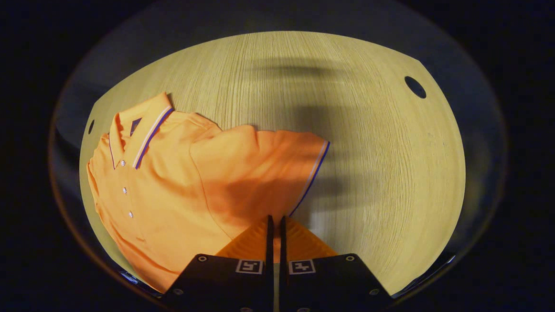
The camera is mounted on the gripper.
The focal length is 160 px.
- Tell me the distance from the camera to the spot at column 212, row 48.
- approximately 178 mm
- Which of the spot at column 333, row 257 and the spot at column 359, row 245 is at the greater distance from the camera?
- the spot at column 359, row 245
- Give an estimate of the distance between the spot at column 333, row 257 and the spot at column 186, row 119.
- approximately 200 mm
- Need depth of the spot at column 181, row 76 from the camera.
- approximately 169 mm
